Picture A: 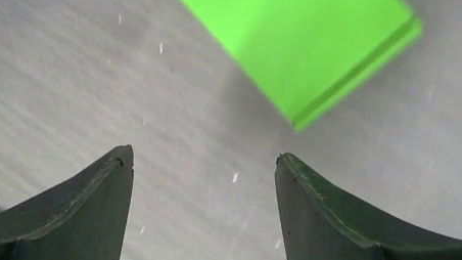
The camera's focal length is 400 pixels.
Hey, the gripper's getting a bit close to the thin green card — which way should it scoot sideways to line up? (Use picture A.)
right

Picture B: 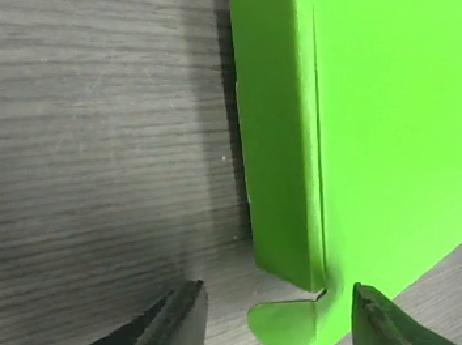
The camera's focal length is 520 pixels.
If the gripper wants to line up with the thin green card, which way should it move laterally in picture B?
right

